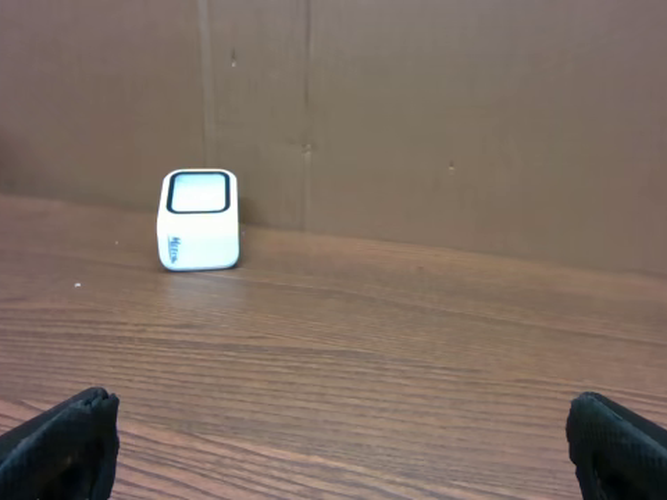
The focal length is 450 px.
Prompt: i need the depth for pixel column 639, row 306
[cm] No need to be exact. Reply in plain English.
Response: The distance from the camera to pixel column 639, row 306 is 51 cm.

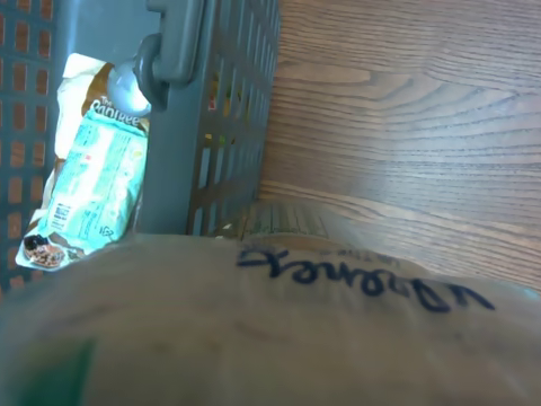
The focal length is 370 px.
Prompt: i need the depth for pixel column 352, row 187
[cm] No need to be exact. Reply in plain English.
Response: The distance from the camera to pixel column 352, row 187 is 37 cm.

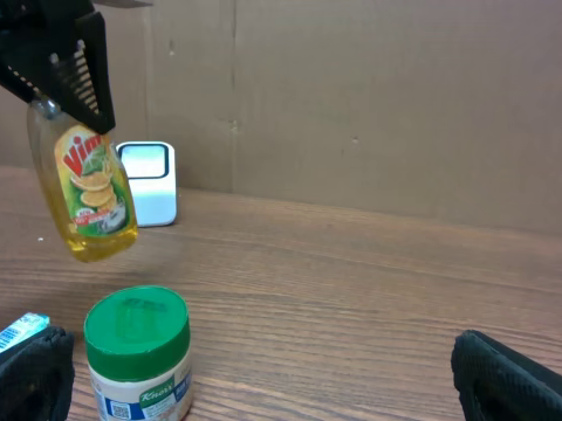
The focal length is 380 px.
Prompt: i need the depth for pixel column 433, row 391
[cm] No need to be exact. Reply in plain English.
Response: The distance from the camera to pixel column 433, row 391 is 31 cm.

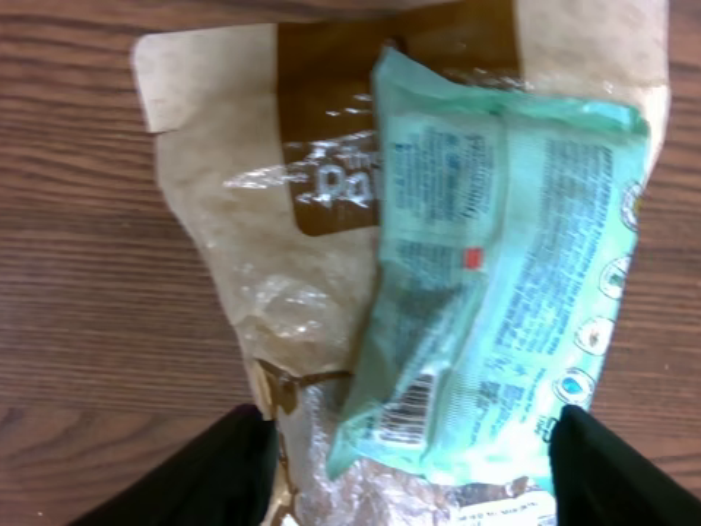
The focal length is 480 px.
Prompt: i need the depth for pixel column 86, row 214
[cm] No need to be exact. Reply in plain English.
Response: The distance from the camera to pixel column 86, row 214 is 17 cm.

